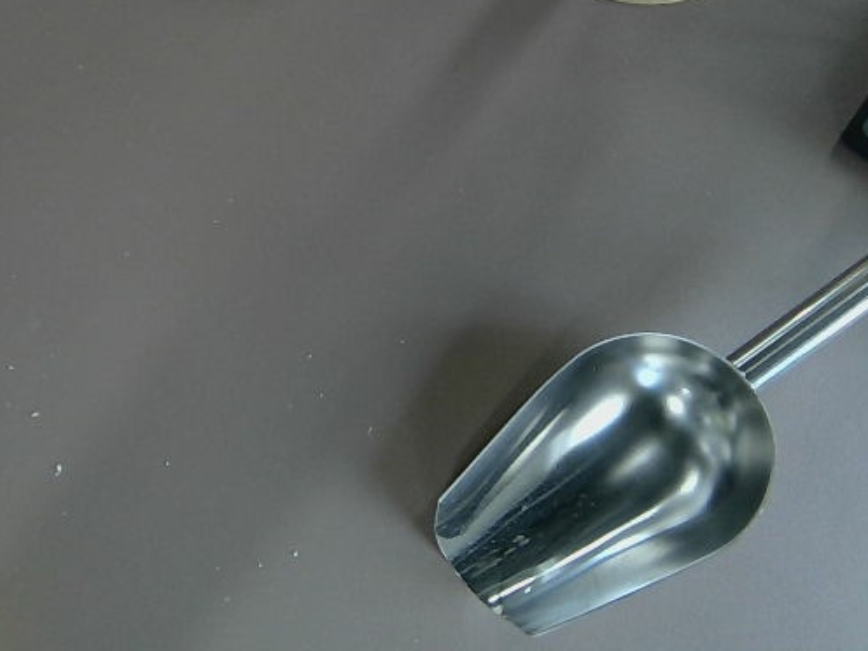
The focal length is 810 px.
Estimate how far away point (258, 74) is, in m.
0.40
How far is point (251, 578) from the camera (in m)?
0.36
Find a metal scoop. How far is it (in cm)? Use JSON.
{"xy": [634, 466], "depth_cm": 35.3}
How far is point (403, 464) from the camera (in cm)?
36.8
